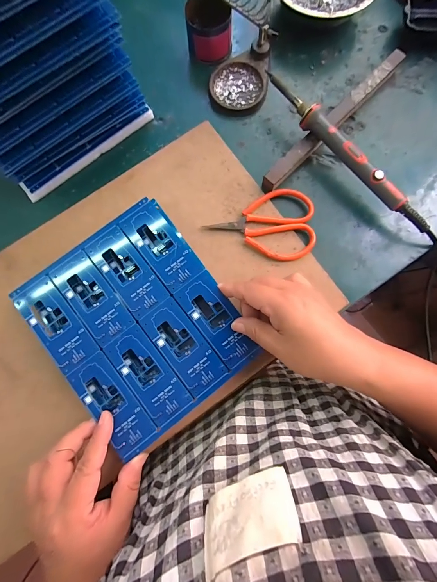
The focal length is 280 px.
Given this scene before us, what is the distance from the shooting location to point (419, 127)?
1.018ft

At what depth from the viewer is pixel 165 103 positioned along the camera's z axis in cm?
32.9

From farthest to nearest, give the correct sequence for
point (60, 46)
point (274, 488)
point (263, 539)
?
1. point (60, 46)
2. point (274, 488)
3. point (263, 539)

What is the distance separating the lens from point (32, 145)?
275mm

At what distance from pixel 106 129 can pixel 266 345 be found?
285 mm

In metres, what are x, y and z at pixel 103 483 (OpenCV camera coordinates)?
(-0.103, 0.173, 0.268)

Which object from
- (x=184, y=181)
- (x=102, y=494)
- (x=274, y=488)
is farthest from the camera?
(x=184, y=181)

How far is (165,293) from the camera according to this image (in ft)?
0.907

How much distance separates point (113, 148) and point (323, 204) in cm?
25.0

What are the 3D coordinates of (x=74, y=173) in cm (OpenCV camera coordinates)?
(-16.4, -13.4, 32.4)

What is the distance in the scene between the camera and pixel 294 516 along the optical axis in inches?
6.56

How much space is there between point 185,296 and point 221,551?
0.182m

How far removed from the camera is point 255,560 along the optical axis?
159mm

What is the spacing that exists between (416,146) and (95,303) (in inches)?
15.29

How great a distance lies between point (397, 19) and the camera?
0.323 meters

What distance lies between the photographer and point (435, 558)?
0.455 feet

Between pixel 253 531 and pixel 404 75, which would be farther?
pixel 404 75

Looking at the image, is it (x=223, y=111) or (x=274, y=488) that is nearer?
(x=274, y=488)

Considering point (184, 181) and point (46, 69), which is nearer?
point (46, 69)

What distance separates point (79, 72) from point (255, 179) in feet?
0.632

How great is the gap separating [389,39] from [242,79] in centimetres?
18.9

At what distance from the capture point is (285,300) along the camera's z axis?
0.732 feet

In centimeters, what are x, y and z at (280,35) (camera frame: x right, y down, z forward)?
(7.6, -31.5, 33.2)
